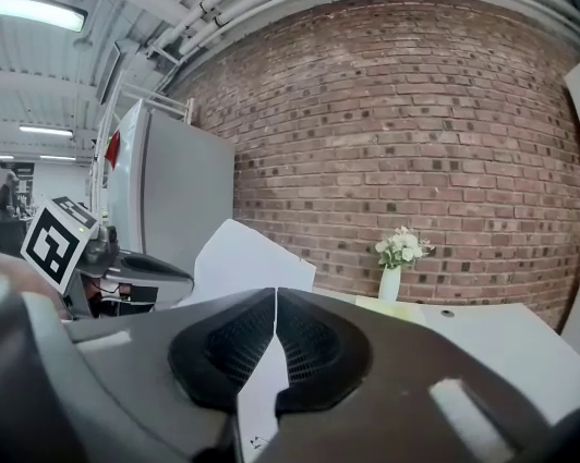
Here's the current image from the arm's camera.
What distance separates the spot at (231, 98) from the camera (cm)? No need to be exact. 87 centimeters.
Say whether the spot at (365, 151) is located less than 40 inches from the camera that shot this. Yes.
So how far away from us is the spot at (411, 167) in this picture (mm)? 558 millimeters.
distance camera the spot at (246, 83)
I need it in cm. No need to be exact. 80 centimeters.
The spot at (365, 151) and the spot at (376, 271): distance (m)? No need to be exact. 0.51 meters.
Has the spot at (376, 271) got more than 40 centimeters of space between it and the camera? Yes.
